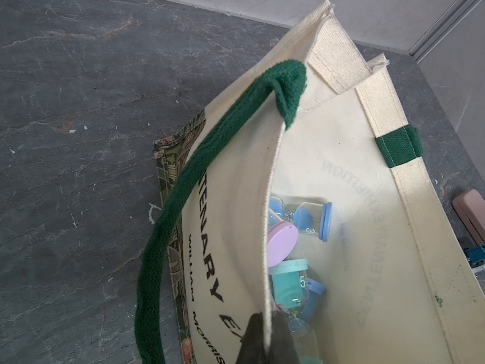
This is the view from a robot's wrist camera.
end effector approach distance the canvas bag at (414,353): 7 centimeters
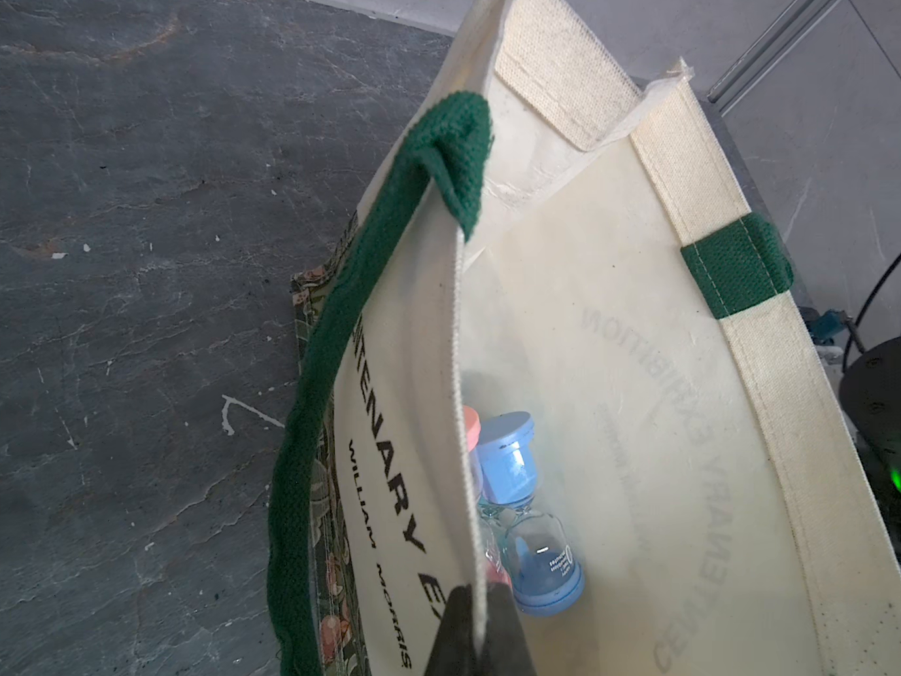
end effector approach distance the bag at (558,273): 19 centimeters
